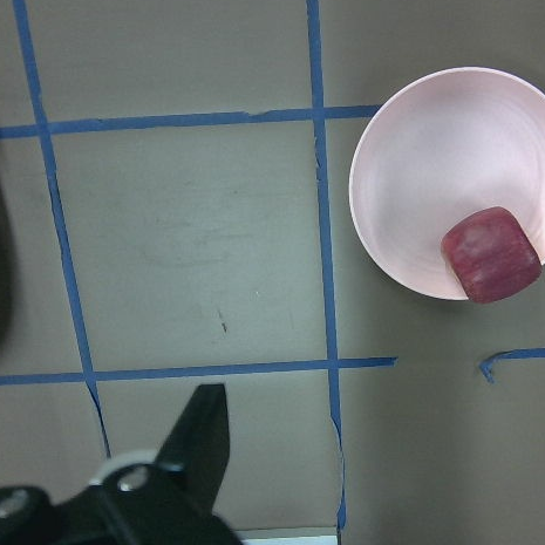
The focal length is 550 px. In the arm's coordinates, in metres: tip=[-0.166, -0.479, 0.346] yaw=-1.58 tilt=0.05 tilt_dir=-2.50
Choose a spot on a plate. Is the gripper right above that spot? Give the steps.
Plate: pixel (468, 140)
Where the gripper would land: (361, 214)
Gap right in the picture ≈ 0.093 m
Gap up in the picture ≈ 0.061 m
Picture right, in the arm's axes = (cos(yaw), sin(yaw)) = (cos(-1.58), sin(-1.58)) = (-0.009, -1.000)
Picture up, in the arm's axes = (-sin(yaw), cos(yaw)) = (1.000, -0.009)
Move = gap right · picture right + gap up · picture up = 0.093 · (-0.009, -1.000) + 0.061 · (1.000, -0.009) = (0.060, -0.094) m
New position = tip + move = (-0.166, -0.479) + (0.060, -0.094) = (-0.106, -0.573) m
Distance to move = √(0.060² + (-0.094)²) = 0.112 m
Lined up (within 0.02 m)? 0.112 ≥ 0.02, so no
